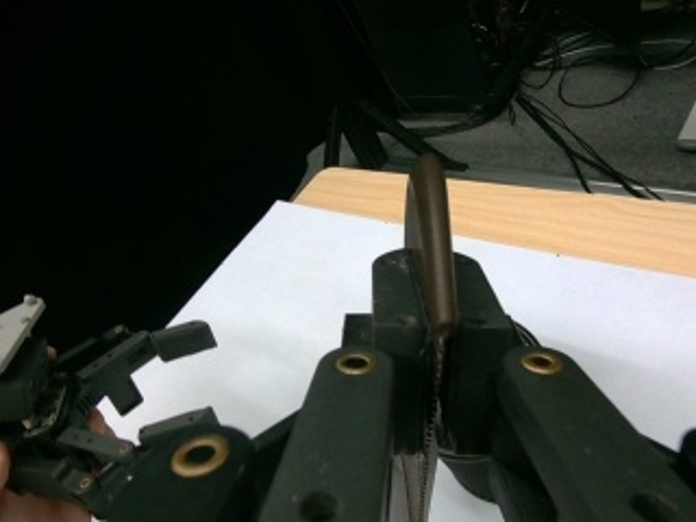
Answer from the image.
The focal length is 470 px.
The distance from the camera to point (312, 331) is 48.0 cm.
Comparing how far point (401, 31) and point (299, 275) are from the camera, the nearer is point (299, 275).
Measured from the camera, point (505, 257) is 43.3 cm away.
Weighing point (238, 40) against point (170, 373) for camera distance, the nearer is point (170, 373).
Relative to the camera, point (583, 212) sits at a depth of 45.1 cm.
